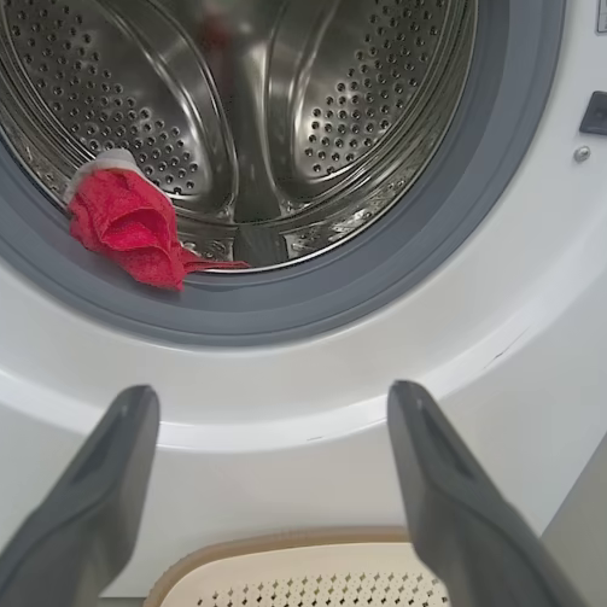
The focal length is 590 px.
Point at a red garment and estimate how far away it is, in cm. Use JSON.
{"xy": [123, 211], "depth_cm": 34.0}
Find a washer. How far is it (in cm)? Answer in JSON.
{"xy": [445, 87], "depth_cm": 30.2}
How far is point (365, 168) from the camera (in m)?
0.344
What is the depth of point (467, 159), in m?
0.300
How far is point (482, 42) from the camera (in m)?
0.279
